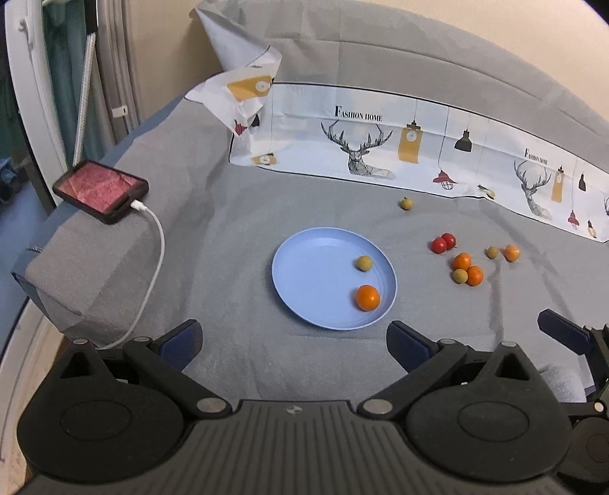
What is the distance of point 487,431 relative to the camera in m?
0.04

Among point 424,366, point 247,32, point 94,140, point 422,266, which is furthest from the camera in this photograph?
point 94,140

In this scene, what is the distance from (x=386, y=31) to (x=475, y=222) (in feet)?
1.72

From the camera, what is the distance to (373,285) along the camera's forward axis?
17.18 inches

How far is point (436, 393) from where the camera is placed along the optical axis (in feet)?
0.20

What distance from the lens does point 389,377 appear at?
342 millimetres

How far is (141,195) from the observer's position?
30.5 centimetres

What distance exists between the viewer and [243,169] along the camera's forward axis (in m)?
0.61

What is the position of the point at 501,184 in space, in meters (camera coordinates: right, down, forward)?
(0.626, -0.217, 0.683)

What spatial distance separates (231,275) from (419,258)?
0.34 metres

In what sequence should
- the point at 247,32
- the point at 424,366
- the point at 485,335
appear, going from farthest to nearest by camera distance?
the point at 247,32 → the point at 485,335 → the point at 424,366

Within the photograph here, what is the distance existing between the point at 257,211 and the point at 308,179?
16.0 centimetres

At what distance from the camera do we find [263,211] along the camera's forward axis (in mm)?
540

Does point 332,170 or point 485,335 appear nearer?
point 485,335

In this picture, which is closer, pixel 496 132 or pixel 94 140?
pixel 496 132

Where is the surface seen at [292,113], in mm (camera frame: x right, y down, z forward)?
(-12, -367, 670)

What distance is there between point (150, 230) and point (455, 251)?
0.54 m

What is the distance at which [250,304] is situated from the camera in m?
0.40

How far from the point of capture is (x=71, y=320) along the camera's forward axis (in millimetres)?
210

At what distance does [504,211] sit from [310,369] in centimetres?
65.6

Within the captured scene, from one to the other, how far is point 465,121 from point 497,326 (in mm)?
554

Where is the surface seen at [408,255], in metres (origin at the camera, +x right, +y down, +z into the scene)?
(0.205, 0.000, 0.497)
